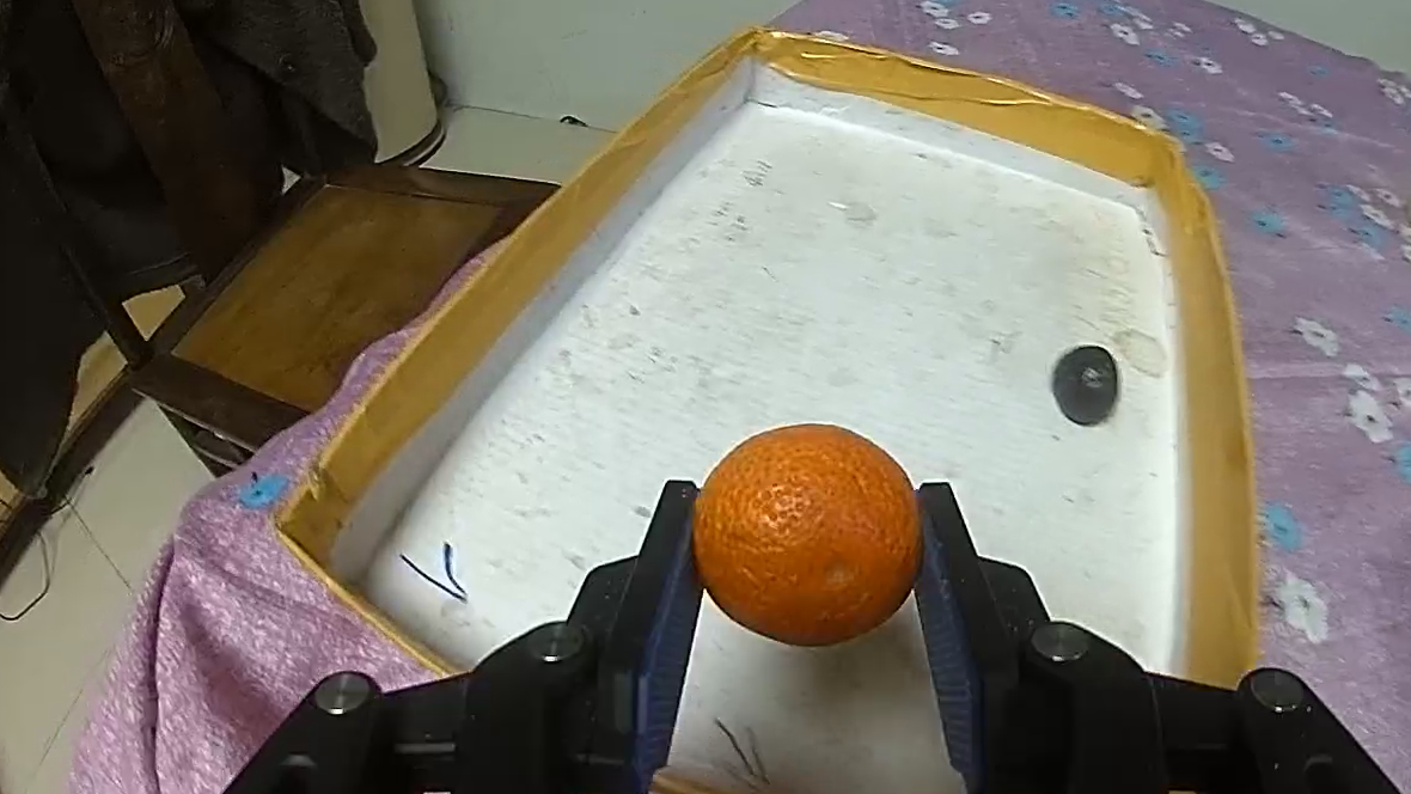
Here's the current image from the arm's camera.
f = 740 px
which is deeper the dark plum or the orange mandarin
dark plum
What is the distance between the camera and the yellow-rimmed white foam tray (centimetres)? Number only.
25.3
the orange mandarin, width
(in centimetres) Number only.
3.3
